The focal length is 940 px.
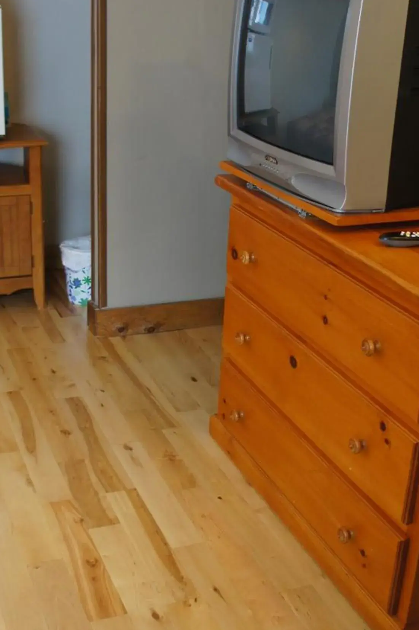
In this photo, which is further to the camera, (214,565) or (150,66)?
(150,66)

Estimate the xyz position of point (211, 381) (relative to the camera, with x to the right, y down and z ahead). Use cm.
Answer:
(1, 24, 340)

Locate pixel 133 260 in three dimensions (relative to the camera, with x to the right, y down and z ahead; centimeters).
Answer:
(-30, -21, 369)

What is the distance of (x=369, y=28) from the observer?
6.59ft

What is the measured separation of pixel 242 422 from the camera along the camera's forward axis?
2808 millimetres

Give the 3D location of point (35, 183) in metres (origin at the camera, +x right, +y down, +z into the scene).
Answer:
(-0.70, -0.53, 3.77)

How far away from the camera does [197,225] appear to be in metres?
3.74

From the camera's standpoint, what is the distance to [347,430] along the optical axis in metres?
2.22

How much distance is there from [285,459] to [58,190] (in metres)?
2.23

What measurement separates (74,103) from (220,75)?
935 millimetres

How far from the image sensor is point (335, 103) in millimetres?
2123

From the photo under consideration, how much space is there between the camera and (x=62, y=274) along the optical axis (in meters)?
4.34

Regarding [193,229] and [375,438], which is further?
[193,229]

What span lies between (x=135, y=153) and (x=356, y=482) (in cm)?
178

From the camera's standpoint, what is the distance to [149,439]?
3.00 metres

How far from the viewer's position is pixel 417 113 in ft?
7.07

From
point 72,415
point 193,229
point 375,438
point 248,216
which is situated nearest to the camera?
point 375,438

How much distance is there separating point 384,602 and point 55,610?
2.53 feet

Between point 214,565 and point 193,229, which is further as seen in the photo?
point 193,229

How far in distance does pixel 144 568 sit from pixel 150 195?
65.4 inches

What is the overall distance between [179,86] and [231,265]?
1.05 m

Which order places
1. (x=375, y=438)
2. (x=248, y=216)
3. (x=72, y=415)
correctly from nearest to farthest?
(x=375, y=438)
(x=248, y=216)
(x=72, y=415)

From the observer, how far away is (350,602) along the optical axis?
2297mm
